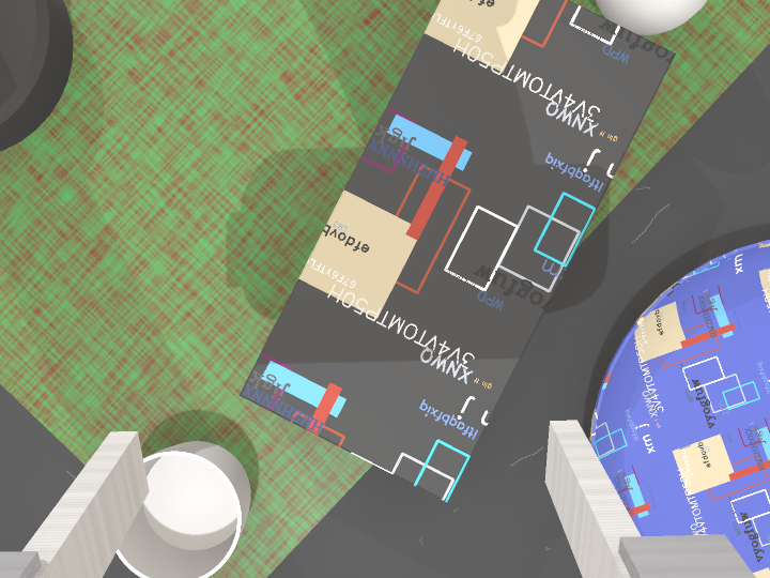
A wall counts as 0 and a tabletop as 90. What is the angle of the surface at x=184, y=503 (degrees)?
Approx. 90 degrees.
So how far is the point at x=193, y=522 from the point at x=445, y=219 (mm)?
Approx. 153 mm.
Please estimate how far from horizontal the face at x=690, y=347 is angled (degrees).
Approx. 0 degrees.
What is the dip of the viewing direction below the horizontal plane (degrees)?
Approx. 89 degrees.
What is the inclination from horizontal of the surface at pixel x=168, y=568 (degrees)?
Approx. 86 degrees.
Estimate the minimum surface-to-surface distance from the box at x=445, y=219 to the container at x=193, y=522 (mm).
Approx. 27 mm.
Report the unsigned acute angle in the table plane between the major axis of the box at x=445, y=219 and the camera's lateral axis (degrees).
Approx. 63 degrees.
